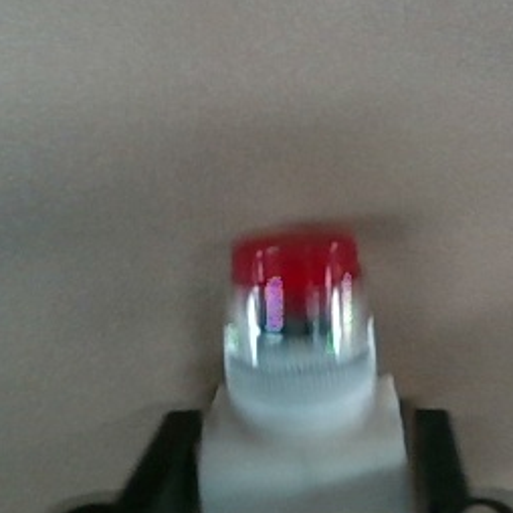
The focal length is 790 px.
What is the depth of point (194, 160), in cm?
15.1
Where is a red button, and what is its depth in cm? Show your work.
Position in the image: (295, 354)
Opposite edges: (225, 328), (372, 328)
Span in pixels = 372 - 225 = 147 px
Real span ≈ 2.7 cm
Depth = focal length × real span / span in pixels = 790 × 2.7 / 147 = 14.5 cm
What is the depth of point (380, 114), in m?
0.151
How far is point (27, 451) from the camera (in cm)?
16.0
